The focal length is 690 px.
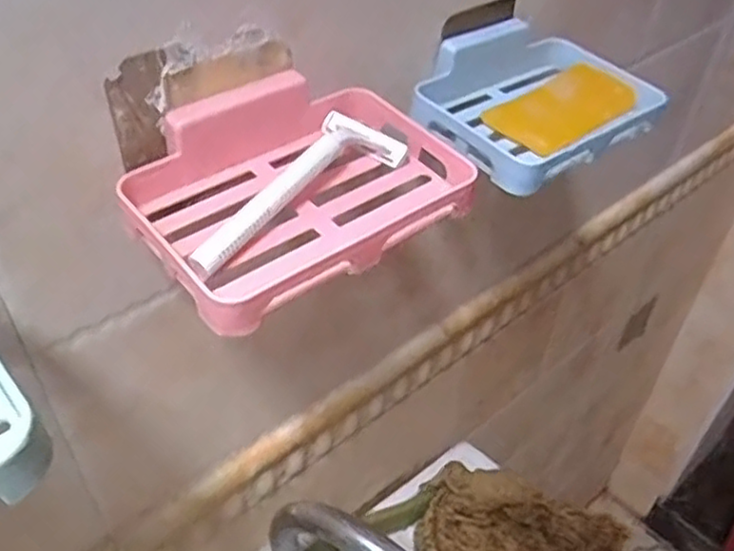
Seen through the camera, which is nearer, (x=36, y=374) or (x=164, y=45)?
(x=164, y=45)

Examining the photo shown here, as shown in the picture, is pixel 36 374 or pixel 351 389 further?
pixel 351 389

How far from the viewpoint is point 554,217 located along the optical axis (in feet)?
1.817

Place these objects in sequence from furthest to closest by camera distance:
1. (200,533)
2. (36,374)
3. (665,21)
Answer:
1. (665,21)
2. (200,533)
3. (36,374)

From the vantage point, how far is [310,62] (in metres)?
0.294

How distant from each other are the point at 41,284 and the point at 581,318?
1.986 feet

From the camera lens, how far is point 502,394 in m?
0.704

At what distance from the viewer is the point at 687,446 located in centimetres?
122.7

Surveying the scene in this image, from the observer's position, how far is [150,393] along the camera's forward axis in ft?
1.140

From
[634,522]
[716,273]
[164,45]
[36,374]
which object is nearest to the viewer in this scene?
[164,45]

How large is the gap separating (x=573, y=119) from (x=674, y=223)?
0.749 m

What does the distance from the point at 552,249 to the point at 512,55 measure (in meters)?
0.241

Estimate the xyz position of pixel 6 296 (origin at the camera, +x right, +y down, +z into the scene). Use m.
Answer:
(-0.137, 0.008, 0.264)

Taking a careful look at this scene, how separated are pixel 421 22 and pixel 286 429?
261mm

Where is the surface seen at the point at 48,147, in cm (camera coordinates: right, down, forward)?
(-11.1, -4.4, 24.1)

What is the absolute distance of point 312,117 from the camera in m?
0.303

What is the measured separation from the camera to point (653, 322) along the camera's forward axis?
1131 millimetres

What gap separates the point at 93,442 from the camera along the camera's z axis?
0.332m

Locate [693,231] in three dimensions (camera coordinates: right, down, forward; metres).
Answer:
(0.474, -0.064, 1.007)

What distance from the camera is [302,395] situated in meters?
0.445

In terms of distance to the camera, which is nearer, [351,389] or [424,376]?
[351,389]

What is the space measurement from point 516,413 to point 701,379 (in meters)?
0.554

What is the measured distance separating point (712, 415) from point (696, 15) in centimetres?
83.6
